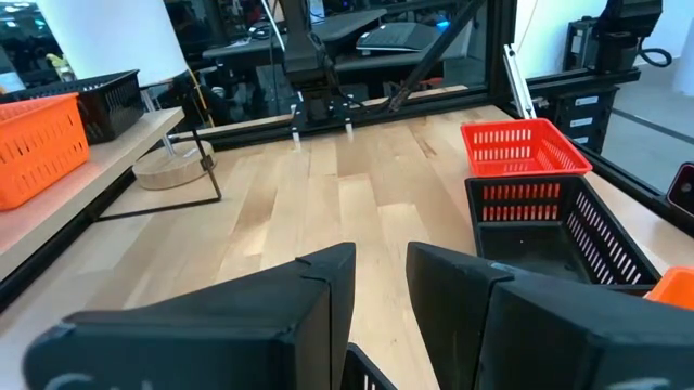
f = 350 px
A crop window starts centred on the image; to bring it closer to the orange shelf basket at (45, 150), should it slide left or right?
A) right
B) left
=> B
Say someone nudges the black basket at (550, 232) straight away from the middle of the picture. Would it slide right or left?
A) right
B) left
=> A
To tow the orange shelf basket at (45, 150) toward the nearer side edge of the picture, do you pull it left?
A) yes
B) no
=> A
